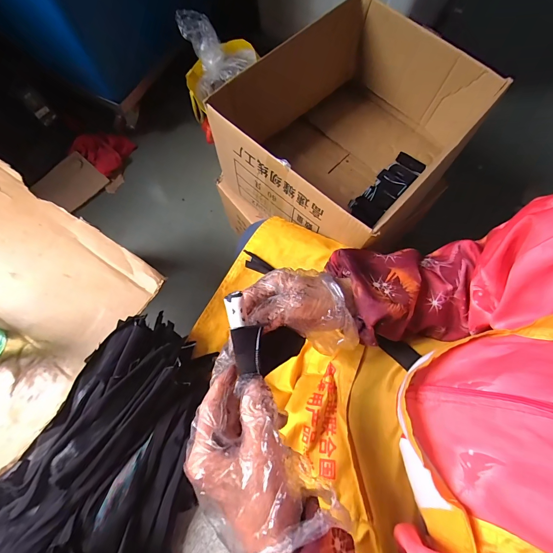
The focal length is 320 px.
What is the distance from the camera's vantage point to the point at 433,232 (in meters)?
1.482

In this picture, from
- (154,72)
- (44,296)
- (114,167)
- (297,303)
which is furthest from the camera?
(114,167)

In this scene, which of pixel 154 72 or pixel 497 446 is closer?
pixel 497 446

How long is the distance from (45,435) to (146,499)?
0.493 feet

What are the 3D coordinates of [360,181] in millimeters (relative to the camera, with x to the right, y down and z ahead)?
(212, -246, 771)

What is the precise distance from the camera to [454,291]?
32.6 cm

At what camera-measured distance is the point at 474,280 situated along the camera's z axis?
0.305m

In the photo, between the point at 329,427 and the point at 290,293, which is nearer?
the point at 290,293

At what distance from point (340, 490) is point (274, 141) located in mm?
681

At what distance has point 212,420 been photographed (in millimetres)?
263

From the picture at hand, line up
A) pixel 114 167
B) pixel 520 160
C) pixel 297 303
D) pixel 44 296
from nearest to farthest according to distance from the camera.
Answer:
pixel 297 303, pixel 44 296, pixel 114 167, pixel 520 160

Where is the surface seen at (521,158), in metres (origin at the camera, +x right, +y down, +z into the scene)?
(1.081, -0.527, 1.313)

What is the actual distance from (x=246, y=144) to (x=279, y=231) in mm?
164

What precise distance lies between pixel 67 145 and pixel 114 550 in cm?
117.2

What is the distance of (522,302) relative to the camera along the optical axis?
0.859ft

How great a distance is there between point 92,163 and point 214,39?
569 millimetres

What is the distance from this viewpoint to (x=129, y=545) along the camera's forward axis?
358 mm

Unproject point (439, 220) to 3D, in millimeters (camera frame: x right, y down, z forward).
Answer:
(782, -279, 1462)

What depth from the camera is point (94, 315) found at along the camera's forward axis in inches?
18.17

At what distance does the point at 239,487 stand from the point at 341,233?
396 millimetres

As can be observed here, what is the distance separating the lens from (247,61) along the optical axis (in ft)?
2.790

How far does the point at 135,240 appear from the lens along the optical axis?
39.29 inches

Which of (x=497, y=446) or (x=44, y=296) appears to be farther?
(x=44, y=296)
